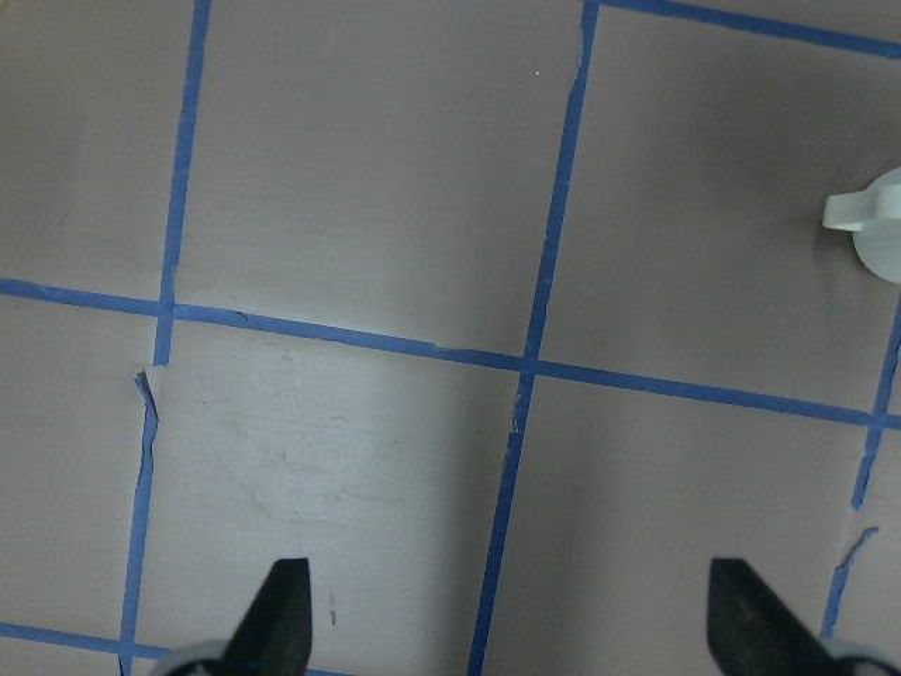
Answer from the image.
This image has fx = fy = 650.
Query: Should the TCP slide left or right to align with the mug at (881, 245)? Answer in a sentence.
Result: Compared with the jaws, the mug at (881, 245) is off to the right.
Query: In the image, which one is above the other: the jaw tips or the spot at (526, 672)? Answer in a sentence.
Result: In the image, the jaw tips are above the spot at (526, 672).
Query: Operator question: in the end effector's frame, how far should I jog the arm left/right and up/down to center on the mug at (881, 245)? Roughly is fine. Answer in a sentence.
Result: To line the gripper up with the mug at (881, 245) in its own frame, it should move 27 cm to the right and 9 cm up.
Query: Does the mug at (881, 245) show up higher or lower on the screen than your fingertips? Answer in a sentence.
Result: The mug at (881, 245) is higher in the shot.
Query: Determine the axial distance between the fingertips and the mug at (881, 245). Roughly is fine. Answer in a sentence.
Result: Counting only the direction the gripper points, the mug at (881, 245) is ahead of the jaw tips by 28 cm.
